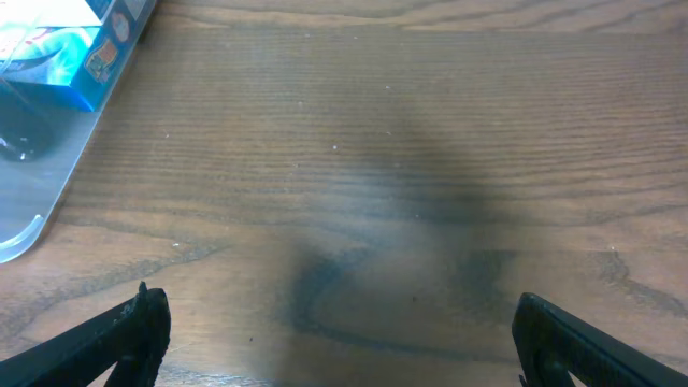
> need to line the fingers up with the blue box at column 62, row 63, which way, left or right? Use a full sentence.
To line up with the blue box at column 62, row 63, the gripper must shift left.
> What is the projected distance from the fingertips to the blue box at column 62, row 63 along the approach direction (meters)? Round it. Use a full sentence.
Ignoring sideways offset, the blue box at column 62, row 63 is ahead of the fingertips along the approach axis by 0.15 meters.
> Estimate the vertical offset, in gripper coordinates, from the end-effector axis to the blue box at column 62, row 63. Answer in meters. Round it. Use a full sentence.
In the tool frame, the vertical correction needed to align with the blue box at column 62, row 63 is 0.05 meters up.
